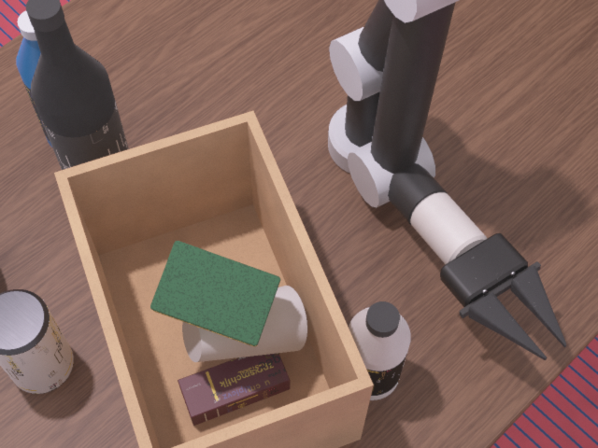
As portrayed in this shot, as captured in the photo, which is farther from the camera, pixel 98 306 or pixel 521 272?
pixel 521 272

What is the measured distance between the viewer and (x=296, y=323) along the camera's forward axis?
933 millimetres

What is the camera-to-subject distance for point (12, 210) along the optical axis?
108.5 centimetres

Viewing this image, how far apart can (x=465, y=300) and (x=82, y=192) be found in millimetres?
388

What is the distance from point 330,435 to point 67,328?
0.309m

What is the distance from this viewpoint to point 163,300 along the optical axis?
87.5 centimetres

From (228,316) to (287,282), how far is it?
0.163 metres

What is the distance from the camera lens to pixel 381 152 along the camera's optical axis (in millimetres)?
996

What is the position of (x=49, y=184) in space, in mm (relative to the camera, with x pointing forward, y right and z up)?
(1101, -286, 45)

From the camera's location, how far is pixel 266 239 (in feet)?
3.500

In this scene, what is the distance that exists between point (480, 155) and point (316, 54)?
0.240 meters

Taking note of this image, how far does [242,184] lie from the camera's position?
3.412ft

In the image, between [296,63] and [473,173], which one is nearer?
[473,173]

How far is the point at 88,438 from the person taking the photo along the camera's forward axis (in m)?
0.964

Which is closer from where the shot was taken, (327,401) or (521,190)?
(327,401)

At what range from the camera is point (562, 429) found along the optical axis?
1822mm

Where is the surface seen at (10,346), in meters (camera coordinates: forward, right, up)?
(0.880, -0.263, -0.112)
